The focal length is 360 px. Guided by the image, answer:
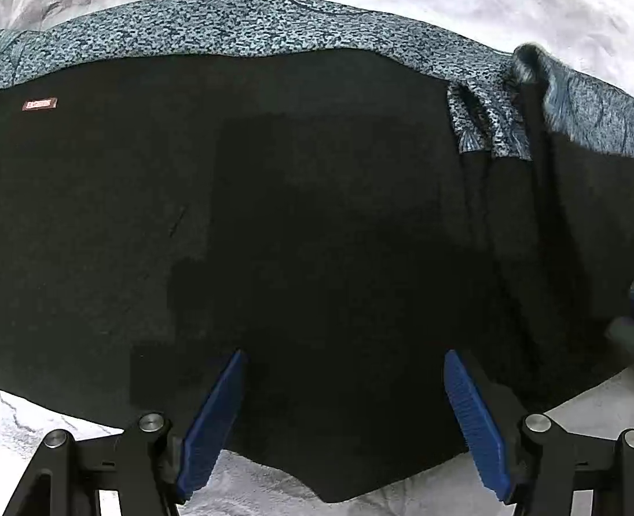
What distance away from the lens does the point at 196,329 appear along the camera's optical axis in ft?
0.41

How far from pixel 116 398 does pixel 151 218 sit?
0.07m

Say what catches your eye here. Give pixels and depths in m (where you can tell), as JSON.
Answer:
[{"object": "pants", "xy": [286, 222], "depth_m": 0.134}, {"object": "small reddish label", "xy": [41, 104]}, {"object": "speckled blue-grey patterned band", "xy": [239, 28]}]

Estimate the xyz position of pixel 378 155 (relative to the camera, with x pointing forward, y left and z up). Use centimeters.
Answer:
(14.3, -2.5, 4.3)

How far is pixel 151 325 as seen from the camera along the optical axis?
123mm

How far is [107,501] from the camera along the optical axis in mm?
107

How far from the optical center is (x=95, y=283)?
0.401 feet

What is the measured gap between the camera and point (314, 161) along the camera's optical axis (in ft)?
0.46

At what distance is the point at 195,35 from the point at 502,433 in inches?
7.61

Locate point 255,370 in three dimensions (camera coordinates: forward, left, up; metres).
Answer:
(0.124, 0.023, -0.041)

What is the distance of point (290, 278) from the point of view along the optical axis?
13.1cm

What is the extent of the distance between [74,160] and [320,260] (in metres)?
0.12

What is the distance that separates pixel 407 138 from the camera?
0.15m

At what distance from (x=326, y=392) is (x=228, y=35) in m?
0.16

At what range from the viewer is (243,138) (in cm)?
13.8
